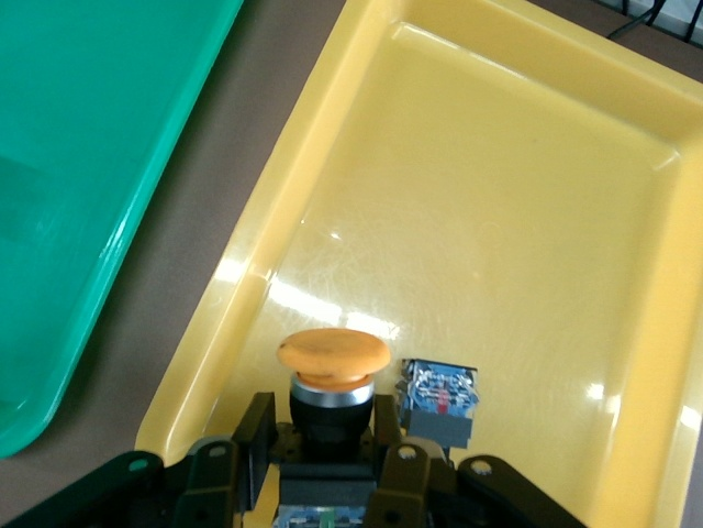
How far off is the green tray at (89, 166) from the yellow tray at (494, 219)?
Roughly 23.4 centimeters.

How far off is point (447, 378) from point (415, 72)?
Roughly 18.9 centimeters.

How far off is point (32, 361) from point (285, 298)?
Roughly 12.8 centimeters.

